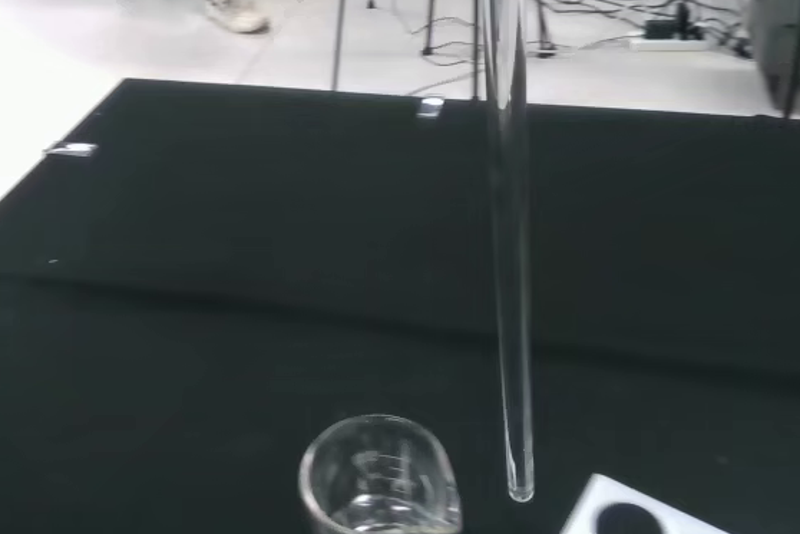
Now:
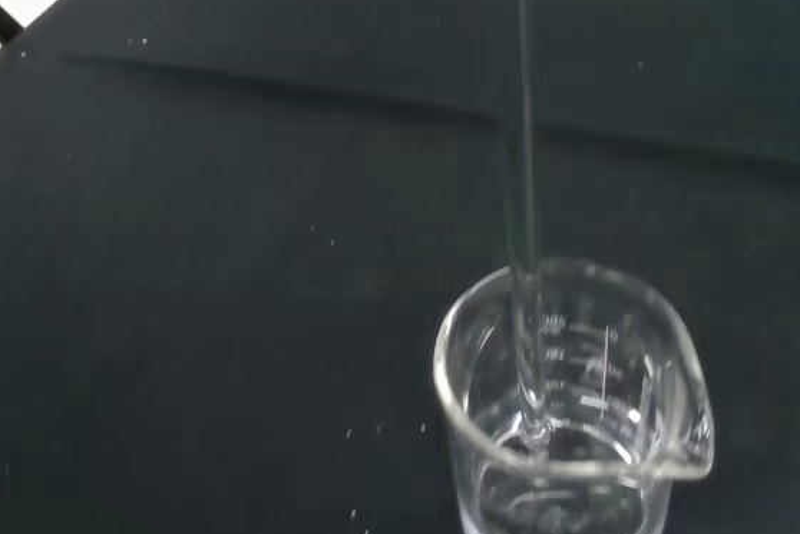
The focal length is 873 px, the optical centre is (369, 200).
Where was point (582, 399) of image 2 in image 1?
[395, 506]
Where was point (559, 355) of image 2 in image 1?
[377, 476]
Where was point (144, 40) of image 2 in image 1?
[53, 260]
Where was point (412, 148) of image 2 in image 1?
[272, 338]
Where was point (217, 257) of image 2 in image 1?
[130, 432]
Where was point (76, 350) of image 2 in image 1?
[26, 513]
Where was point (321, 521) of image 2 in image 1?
out of view
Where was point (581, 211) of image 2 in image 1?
[393, 379]
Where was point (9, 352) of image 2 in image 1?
out of view
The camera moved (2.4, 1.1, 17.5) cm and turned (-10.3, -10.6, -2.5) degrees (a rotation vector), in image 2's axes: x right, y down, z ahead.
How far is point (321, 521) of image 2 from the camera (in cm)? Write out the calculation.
Match in image 1: out of view, so can't triangulate
Depth: about 30.9 cm
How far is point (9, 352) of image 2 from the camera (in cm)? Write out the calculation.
Match in image 1: out of view, so can't triangulate
Depth: about 38.4 cm
